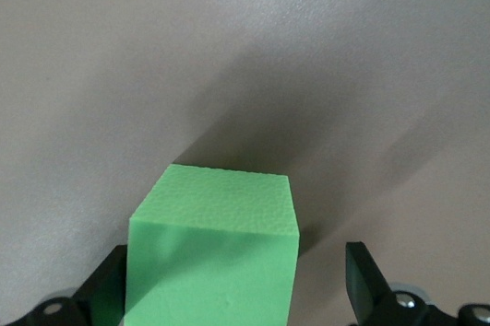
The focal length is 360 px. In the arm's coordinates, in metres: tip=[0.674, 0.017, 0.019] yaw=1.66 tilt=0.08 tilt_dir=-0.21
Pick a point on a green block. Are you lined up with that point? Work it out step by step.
Green block: at (212, 245)
Going straight down, the gripper lands at: (241, 248)
Offset right in the picture ≈ -0.007 m
Offset up in the picture ≈ 0.021 m
Picture right, in the arm's axes = (cos(yaw), sin(yaw)) = (cos(1.66), sin(1.66)) = (-0.089, 0.996)
Picture up, in the arm's axes = (-sin(yaw), cos(yaw)) = (-0.996, -0.089)
Move = offset right × picture right + offset up × picture up = -0.007 × (-0.089, 0.996) + 0.021 × (-0.996, -0.089) = (-0.020, -0.009) m
New position = tip + move = (0.674, 0.017) + (-0.020, -0.009) = (0.654, 0.008) m
Length of the move = √((-0.020)² + (-0.009)²) = 0.022 m
Lined up (within 0.02 m)? 0.022 ≥ 0.02, so no
